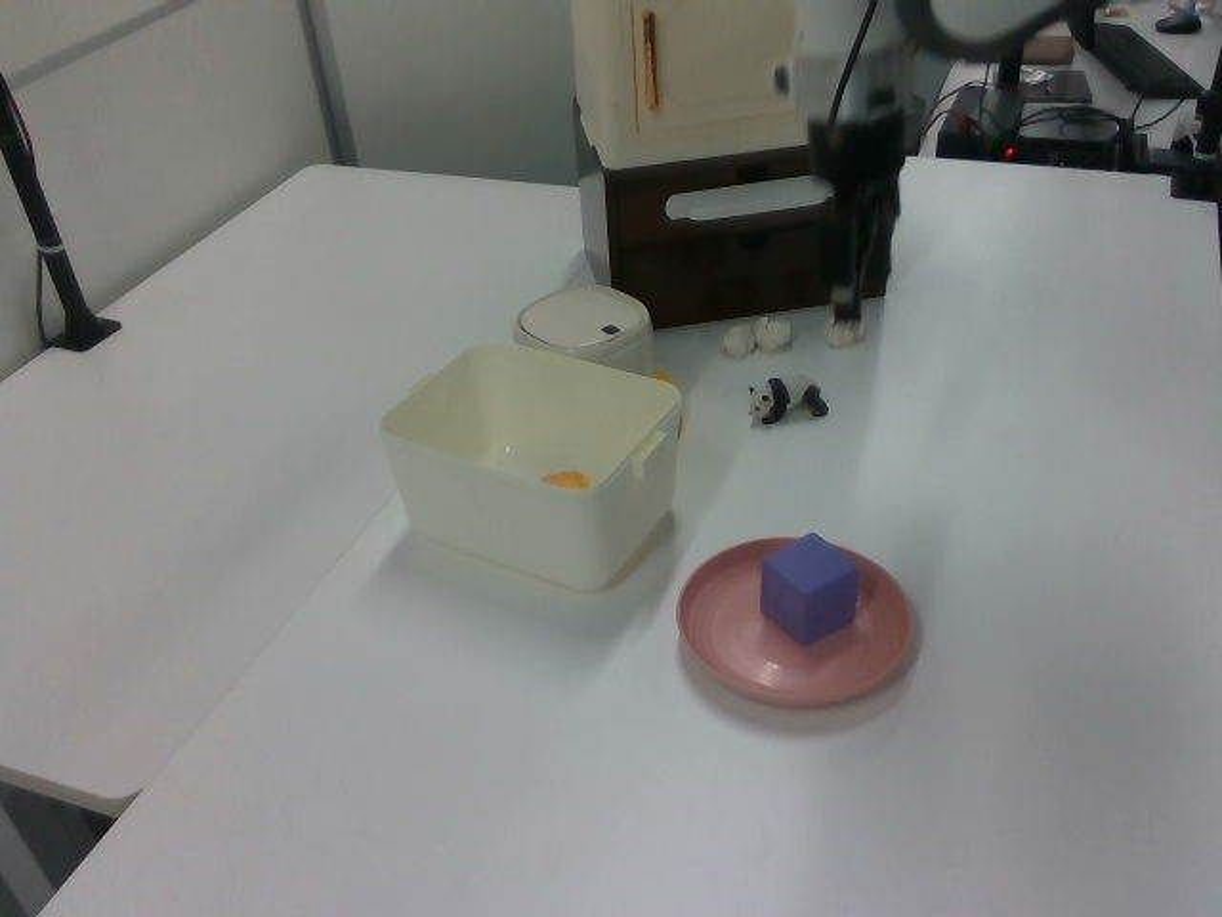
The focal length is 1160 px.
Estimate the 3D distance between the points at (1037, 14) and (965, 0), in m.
0.048
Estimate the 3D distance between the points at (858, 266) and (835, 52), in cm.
16.5
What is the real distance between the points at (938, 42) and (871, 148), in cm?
13.2
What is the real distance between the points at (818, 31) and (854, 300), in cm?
21.1
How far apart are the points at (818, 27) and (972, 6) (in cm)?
14.4
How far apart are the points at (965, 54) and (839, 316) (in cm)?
24.4
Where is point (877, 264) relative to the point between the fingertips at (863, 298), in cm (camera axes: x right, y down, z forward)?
1.7, -3.3, 2.4
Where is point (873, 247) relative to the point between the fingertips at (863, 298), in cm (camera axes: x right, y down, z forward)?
1.2, -4.7, 1.7
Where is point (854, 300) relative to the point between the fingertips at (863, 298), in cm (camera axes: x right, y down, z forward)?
-1.9, 0.9, -5.2
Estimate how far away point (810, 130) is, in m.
0.906
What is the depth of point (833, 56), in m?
0.845
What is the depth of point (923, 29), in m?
0.756
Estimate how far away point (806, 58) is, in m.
0.861
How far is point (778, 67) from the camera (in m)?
0.942
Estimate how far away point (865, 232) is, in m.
0.924
